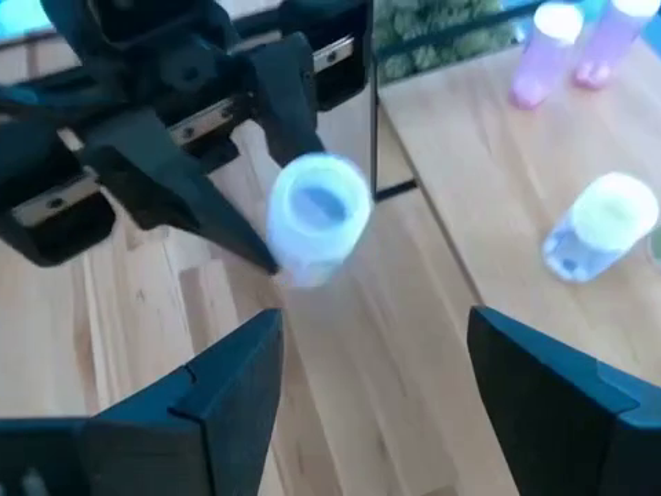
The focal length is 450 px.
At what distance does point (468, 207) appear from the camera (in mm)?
270

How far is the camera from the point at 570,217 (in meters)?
0.223

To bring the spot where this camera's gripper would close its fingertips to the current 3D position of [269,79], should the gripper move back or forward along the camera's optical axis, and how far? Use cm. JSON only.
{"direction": "forward", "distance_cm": 7.2}

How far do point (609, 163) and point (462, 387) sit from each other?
0.202 m

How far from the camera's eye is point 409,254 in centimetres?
41.7

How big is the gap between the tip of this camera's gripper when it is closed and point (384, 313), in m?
0.292

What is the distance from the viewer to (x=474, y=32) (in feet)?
1.223

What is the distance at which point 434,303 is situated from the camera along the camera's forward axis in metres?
0.396

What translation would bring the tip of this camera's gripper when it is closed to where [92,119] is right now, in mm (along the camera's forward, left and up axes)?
(53, 99, 65)

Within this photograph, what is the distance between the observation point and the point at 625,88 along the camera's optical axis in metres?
0.295

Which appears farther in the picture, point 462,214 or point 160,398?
point 462,214

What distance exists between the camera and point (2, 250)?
0.452m

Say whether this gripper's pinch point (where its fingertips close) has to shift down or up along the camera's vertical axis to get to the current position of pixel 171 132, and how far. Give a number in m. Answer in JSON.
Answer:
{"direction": "up", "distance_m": 0.065}

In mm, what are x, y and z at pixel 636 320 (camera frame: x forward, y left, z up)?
(234, -165, -39)

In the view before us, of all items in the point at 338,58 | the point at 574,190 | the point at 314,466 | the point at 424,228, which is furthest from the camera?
the point at 424,228

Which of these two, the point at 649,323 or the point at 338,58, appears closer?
the point at 338,58

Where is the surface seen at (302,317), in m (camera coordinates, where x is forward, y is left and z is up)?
(0.401, 0.025, -0.062)

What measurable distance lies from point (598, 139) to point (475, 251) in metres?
0.115

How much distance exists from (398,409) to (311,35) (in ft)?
0.935

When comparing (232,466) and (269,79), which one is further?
(269,79)

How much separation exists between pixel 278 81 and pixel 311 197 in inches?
2.99

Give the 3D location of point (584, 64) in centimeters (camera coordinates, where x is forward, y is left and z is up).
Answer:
(29.5, -17.1, 12.4)

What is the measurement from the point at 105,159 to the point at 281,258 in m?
0.077

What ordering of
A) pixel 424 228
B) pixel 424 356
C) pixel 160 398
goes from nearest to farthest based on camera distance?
pixel 160 398 → pixel 424 356 → pixel 424 228

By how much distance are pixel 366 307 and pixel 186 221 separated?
25.0 centimetres

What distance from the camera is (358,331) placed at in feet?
1.284

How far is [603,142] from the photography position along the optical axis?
0.919ft
